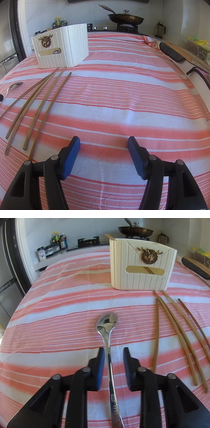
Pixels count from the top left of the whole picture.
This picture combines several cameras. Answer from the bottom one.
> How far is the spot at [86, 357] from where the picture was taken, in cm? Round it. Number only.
14
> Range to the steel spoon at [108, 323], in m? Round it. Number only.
0.16
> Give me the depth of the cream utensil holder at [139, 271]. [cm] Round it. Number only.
19
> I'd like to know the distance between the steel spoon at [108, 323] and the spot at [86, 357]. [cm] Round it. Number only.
7
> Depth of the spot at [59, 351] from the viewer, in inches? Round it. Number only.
6
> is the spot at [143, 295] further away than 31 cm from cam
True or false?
False.
